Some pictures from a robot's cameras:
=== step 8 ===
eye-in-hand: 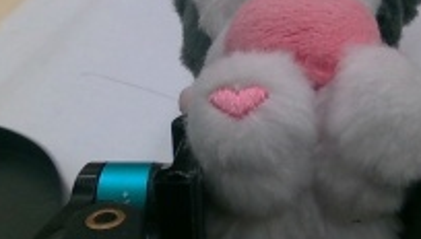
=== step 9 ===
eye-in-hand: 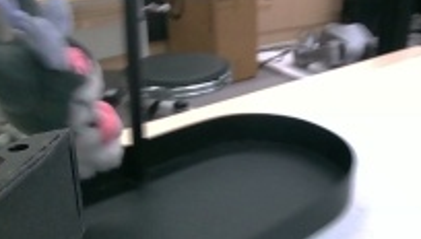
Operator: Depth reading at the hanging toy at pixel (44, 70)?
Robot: approx. 275 mm
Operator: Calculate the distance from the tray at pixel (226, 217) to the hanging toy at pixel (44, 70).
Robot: approx. 159 mm
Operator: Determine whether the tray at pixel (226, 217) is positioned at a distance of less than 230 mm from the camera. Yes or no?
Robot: no
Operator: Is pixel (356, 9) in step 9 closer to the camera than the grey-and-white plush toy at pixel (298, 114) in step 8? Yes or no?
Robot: no
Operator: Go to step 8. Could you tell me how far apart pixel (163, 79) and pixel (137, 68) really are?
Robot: approx. 26 mm
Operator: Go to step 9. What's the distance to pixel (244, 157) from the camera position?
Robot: approx. 411 mm
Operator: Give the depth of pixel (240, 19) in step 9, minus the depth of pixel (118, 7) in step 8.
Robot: 2017 mm
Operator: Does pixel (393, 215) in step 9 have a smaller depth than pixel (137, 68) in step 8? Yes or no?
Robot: yes
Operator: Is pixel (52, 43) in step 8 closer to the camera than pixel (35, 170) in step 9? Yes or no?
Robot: no
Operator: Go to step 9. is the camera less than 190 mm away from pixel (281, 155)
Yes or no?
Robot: no
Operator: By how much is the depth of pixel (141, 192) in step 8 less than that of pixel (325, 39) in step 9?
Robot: 2465 mm
